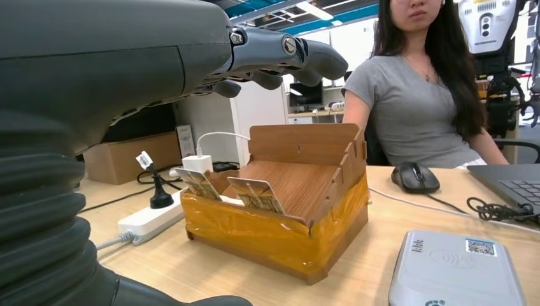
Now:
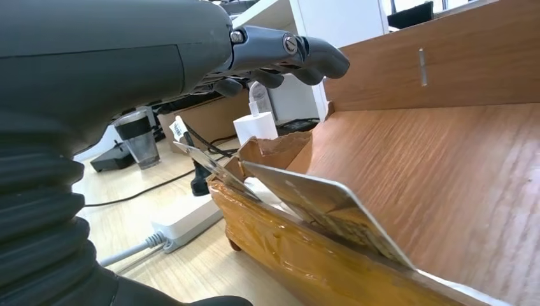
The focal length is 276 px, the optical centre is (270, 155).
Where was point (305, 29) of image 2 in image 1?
[237, 104]
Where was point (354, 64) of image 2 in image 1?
[266, 136]
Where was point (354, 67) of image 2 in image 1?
[266, 137]
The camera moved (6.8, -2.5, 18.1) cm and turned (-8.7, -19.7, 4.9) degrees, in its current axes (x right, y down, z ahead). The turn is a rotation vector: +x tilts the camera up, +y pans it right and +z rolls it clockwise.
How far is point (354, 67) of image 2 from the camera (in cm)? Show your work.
Same point in image 1: (266, 137)
Lens distortion: small
Without the rotation = (266, 137) rotated by (8.7, 19.7, -4.9) degrees = (362, 88)
Shift in y = 88 - 67 = 21 px
Pixels from centre = 88 - 155 = -67 px
Depth = (focal length * move down - pixels from centre * move ahead) / shift = (276 * (-2.5) - (-67) * 18.1) / 21 = (-690 - (-1212.7)) / 21 = 522.7 / 21 = 24.9 cm
